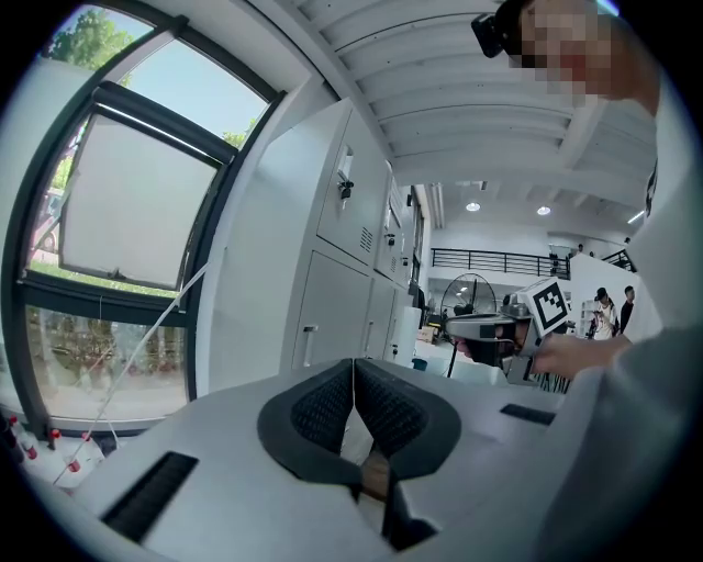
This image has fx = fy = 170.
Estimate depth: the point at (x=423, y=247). The picture puts the point at (x=423, y=247) at a depth of 537.7 cm.
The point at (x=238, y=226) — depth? In this image, the depth of the point at (x=238, y=226) is roughly 48.6 cm.
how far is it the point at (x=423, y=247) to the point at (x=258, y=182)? Measured point to point, the point at (x=423, y=247) and the point at (x=258, y=182) are 566.7 cm apart.
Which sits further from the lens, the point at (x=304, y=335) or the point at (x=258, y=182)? Looking at the point at (x=258, y=182) and the point at (x=304, y=335), the one further back is the point at (x=258, y=182).
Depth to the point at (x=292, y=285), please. Measured from the camera, the point at (x=292, y=285) is 28.8 cm away.
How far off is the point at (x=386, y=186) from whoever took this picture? The z-distance from the camera to the point at (x=386, y=186) is 60.8 cm.
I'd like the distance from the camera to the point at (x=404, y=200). The picture puts the point at (x=404, y=200) at a depth of 243.8 cm.
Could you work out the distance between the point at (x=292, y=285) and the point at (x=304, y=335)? A straight line from the point at (x=292, y=285) to the point at (x=304, y=335) would be 10.7 cm long.
